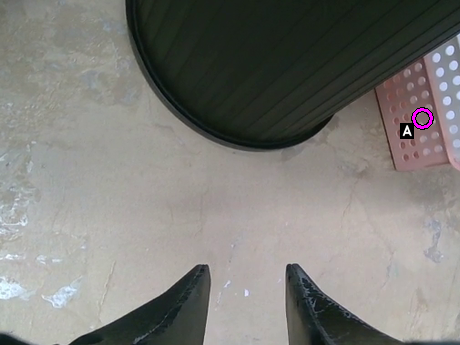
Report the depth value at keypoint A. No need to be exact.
382 mm
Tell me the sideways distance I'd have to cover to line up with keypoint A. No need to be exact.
right by 178 mm
